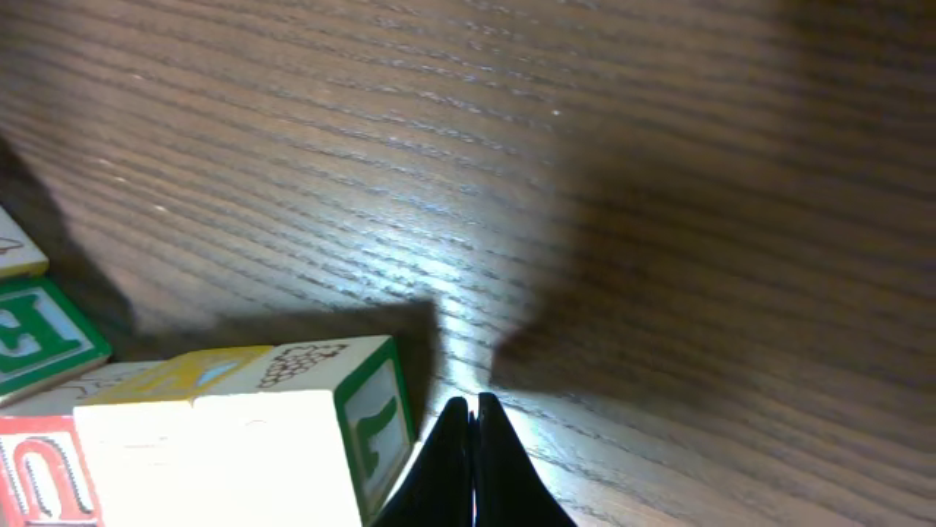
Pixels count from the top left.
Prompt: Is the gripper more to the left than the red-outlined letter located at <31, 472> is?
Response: No

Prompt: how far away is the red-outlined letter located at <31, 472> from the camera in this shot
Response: About 104 millimetres from the camera.

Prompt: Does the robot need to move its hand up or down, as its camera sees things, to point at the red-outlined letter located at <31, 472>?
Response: That's a move down.

